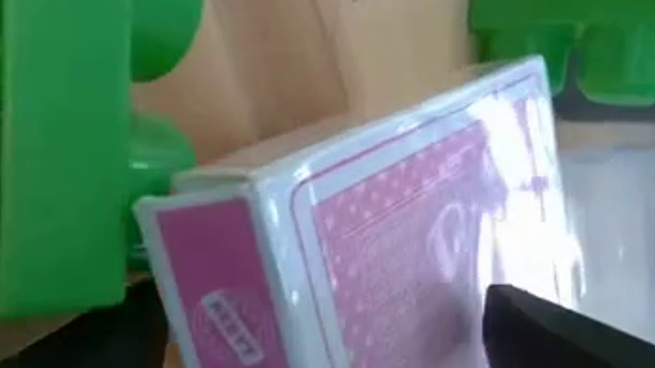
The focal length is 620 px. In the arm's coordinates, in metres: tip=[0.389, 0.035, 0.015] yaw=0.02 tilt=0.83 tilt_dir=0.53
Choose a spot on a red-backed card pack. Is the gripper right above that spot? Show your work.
Red-backed card pack: at (401, 285)
Going straight down, the gripper lands at: (329, 305)
Error right in the picture ≈ -0.003 m
Error up in the picture ≈ 0.005 m
Picture right, in the arm's axes = (cos(yaw), sin(yaw)) = (cos(0.02), sin(0.02)) = (1.000, 0.020)
Picture up, in the arm's axes = (-sin(yaw), cos(yaw)) = (-0.020, 1.000)
Move = error right × picture right + error up × picture up = -0.003 × (1.000, 0.020) + 0.005 × (-0.020, 1.000) = (-0.003, 0.005) m
New position = tip + move = (0.389, 0.035) + (-0.003, 0.005) = (0.386, 0.040) m
Length of the move = √((-0.003)² + 0.005²) = 0.006 m
Lined up (within 0.02 m)? 0.006 < 0.02, so yes
